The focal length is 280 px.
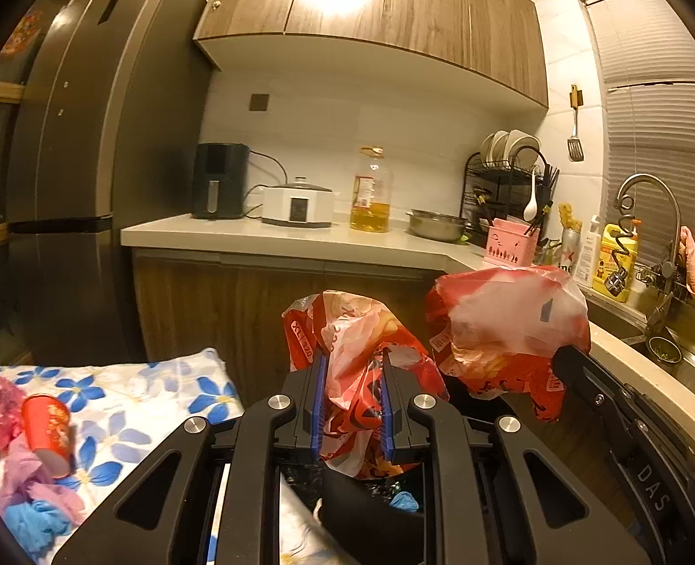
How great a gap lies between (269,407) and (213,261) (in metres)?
0.732

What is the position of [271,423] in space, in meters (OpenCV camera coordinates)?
(-0.022, 0.040, 0.070)

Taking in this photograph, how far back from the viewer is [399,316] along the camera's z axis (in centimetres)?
82.8

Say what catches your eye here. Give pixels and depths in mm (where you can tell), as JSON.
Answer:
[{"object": "black trash bin", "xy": [366, 519]}, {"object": "crumpled red snack bag", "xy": [357, 348], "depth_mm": 100}, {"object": "red paper cup", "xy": [48, 427]}, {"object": "fridge", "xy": [82, 167]}, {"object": "floral-cloth table", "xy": [140, 402], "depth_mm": 288}]

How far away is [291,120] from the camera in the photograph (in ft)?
3.596

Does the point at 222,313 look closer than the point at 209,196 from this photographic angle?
Yes

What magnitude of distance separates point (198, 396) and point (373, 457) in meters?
0.334

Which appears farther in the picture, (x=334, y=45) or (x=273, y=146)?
(x=273, y=146)

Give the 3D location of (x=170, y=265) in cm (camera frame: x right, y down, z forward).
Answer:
(-51.7, -5.0, 69.7)

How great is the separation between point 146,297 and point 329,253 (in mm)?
598

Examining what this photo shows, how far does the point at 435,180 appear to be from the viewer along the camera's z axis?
4.106 feet

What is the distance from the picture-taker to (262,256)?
726 mm

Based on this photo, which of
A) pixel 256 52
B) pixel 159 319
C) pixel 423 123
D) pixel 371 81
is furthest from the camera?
pixel 423 123

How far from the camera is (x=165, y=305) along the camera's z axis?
0.731 meters

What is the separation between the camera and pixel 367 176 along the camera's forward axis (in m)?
1.012

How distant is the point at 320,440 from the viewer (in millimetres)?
74

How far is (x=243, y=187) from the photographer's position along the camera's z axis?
1012mm
